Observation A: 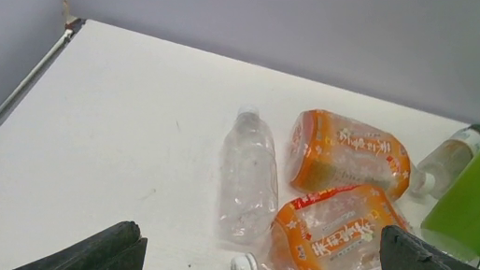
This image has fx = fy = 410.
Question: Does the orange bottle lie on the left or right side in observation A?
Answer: Right

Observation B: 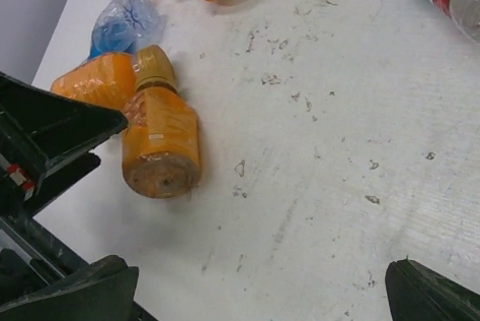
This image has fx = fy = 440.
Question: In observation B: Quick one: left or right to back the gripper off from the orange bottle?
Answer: Right

